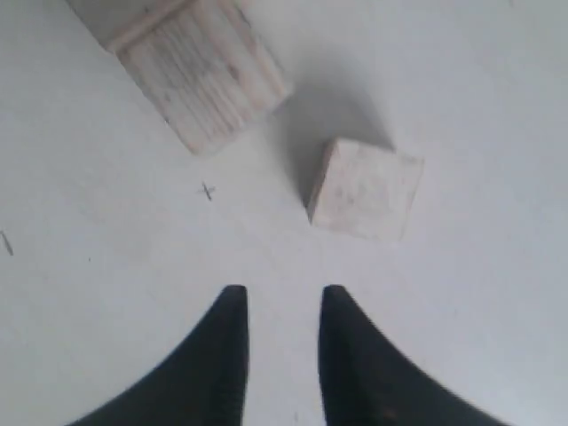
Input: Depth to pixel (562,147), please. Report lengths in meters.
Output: Around 0.220 m
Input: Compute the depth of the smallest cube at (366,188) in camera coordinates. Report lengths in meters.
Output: Around 0.181 m
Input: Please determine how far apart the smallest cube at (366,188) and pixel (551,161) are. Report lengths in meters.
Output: Around 0.108 m
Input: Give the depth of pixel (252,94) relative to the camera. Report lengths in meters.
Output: Around 0.169 m
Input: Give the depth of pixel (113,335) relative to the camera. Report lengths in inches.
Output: Around 9.2 in
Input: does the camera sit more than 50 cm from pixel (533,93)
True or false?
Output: False
